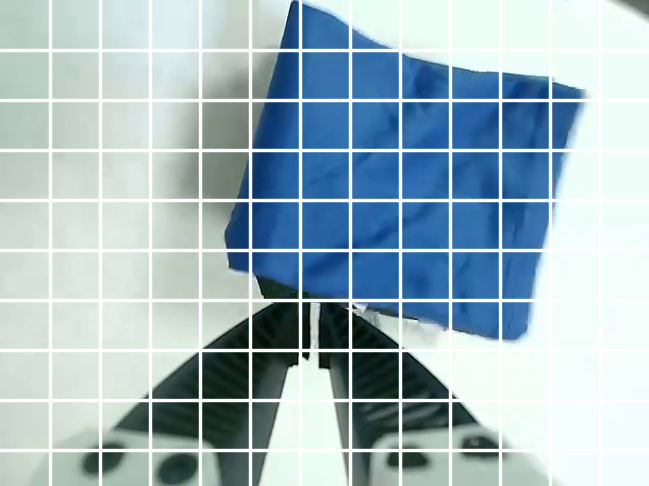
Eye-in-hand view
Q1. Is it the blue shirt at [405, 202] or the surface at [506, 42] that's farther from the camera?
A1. surface at [506, 42]

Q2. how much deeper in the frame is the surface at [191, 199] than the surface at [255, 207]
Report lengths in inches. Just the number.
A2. 2.1

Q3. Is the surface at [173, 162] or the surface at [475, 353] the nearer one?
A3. surface at [173, 162]

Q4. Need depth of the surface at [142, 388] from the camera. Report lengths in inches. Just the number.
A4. 11.1

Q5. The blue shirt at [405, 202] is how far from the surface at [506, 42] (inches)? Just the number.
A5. 7.0

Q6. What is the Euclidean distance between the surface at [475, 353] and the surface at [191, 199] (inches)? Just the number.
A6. 8.9

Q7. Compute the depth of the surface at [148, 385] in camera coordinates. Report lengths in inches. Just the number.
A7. 11.1

